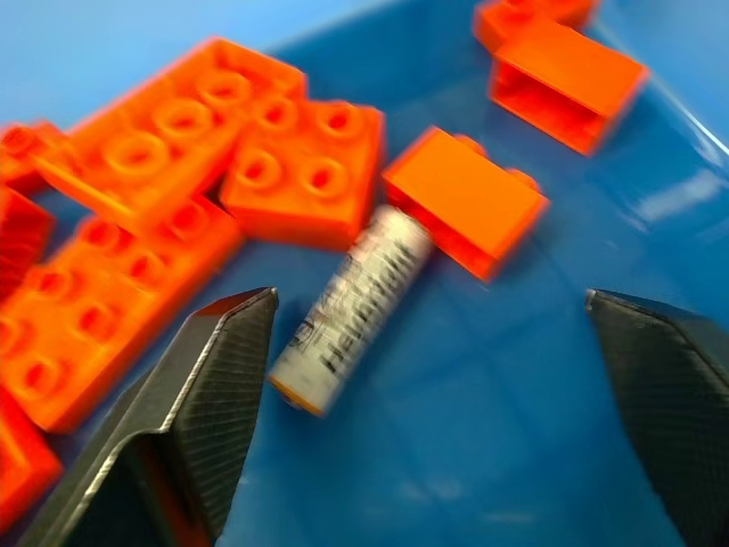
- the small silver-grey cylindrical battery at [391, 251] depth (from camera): 0.098 metres
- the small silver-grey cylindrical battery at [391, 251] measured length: 0.047 metres
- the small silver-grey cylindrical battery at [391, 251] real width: 0.015 metres
